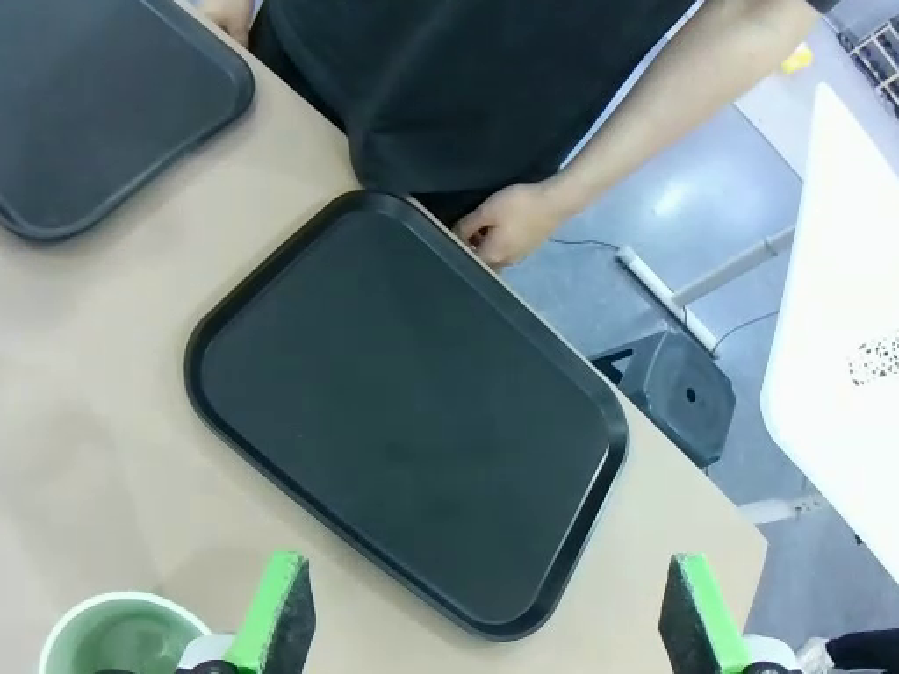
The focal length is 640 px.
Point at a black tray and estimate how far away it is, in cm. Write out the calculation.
Location: (371, 369)
Edge pixels: (258, 268), (579, 552)
Apparent size = √((579 − 258)² + (552 − 268)²) = 429 px
Real size ≈ 34.5 cm
Depth = focal length × real size ÷ apparent size = 640 × 34.5 ÷ 429 = 51.5 cm
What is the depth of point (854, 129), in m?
1.363
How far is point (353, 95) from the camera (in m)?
0.512
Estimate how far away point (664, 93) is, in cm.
51.2
